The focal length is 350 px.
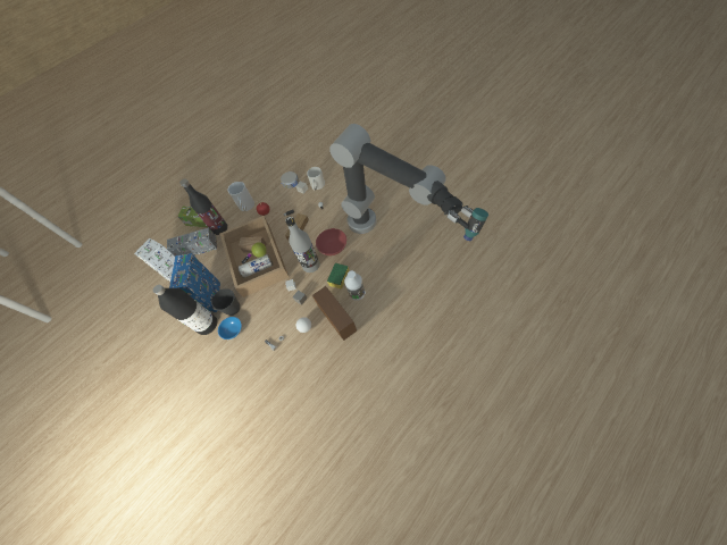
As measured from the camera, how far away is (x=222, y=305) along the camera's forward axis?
1.39 m

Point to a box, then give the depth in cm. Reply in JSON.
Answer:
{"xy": [193, 243], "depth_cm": 150.0}

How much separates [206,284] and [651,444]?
1544 mm

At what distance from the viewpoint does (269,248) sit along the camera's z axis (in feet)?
5.01

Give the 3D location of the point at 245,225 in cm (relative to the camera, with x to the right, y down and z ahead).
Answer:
(-50.7, -20.3, 151.6)

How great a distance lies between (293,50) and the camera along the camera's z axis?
2310 millimetres

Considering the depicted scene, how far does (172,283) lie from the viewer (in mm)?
1224

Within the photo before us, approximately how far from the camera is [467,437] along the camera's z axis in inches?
42.61

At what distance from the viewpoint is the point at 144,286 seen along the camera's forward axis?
1.51m

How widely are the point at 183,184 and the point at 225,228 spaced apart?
0.954ft

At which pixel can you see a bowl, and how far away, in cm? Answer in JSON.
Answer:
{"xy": [331, 242], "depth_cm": 150.3}

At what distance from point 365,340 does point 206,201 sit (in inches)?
34.10

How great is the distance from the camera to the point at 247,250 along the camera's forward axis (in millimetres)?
1514

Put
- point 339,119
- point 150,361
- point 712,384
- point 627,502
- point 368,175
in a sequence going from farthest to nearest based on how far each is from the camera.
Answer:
point 339,119 → point 368,175 → point 150,361 → point 712,384 → point 627,502

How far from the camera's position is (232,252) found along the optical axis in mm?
1527

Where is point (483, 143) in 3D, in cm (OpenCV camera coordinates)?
(57.7, -62.1, 169.2)

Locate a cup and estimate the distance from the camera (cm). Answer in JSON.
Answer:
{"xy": [224, 301], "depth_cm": 139.2}

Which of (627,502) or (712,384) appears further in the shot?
(712,384)

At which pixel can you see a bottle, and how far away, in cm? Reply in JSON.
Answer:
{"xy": [185, 309], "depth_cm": 119.4}

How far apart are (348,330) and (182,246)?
825 mm

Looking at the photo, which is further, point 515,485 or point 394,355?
point 394,355
